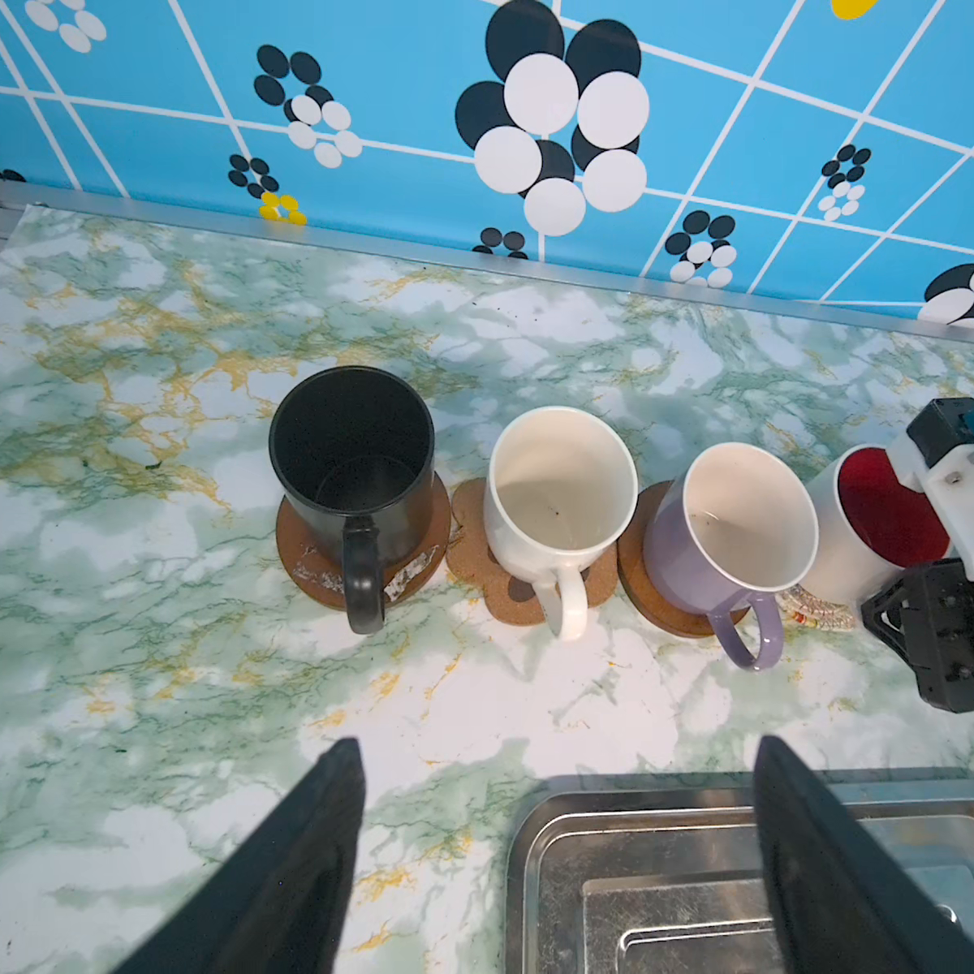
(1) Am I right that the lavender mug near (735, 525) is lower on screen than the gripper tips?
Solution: No.
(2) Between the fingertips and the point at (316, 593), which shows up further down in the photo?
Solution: In the photo, the fingertips appear further down.
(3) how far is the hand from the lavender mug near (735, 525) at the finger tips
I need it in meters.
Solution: Estimated at 0.319 m.
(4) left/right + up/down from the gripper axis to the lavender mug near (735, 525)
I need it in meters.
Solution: You'd move 0.133 m right and 0.126 m down.
